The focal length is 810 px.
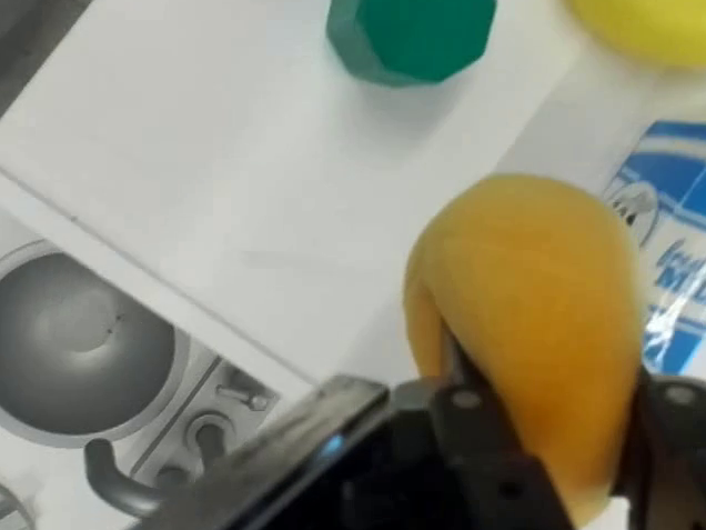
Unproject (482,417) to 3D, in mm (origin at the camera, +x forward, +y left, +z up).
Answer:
(124, -20, -23)

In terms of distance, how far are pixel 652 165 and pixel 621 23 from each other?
0.046 meters

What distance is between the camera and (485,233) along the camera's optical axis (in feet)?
0.505

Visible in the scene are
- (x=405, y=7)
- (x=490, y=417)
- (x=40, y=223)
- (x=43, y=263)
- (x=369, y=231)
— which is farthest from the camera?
(x=43, y=263)

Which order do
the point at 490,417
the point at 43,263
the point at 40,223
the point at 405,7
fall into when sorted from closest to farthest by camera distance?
the point at 490,417 < the point at 405,7 < the point at 40,223 < the point at 43,263

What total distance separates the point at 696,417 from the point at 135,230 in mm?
173

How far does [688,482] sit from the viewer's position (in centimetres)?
10.5

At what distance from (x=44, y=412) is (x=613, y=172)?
0.506 metres

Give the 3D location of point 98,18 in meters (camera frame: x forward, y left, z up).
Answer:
(0.235, 0.071, 0.069)

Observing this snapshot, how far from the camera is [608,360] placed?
0.140 m

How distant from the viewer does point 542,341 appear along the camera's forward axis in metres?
0.141

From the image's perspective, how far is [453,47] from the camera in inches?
8.59

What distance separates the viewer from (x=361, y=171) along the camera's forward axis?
10.18 inches

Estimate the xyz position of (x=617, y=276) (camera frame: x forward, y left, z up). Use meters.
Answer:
(0.147, -0.048, -0.002)

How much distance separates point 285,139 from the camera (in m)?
0.252

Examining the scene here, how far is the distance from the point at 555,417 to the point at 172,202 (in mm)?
147

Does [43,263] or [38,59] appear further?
[38,59]

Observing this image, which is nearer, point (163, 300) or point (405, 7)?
point (405, 7)

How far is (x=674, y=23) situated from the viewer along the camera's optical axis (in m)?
0.251

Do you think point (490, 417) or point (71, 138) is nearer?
point (490, 417)

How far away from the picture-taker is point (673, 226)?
240mm

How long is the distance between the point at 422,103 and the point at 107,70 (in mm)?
95
